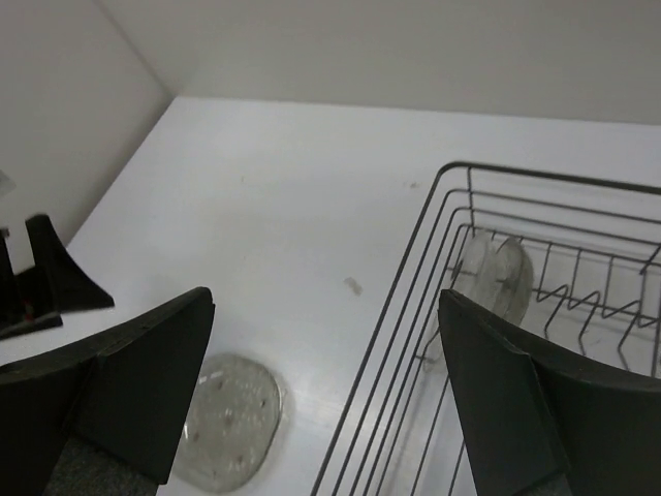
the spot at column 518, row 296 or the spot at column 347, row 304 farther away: the spot at column 347, row 304
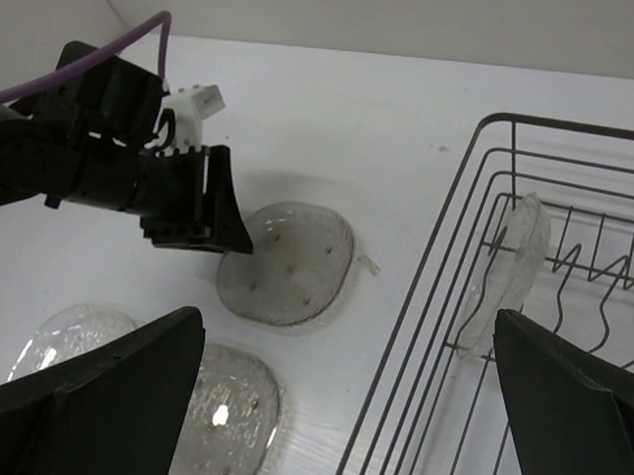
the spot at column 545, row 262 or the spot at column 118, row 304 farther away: the spot at column 118, row 304
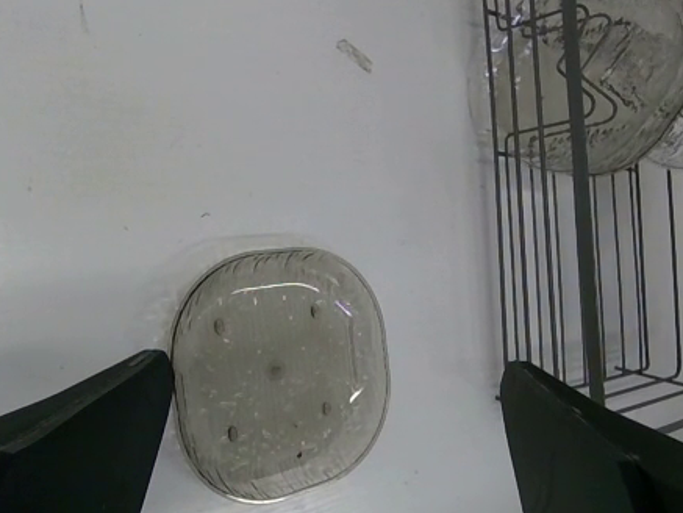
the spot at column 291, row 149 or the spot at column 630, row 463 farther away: the spot at column 291, row 149
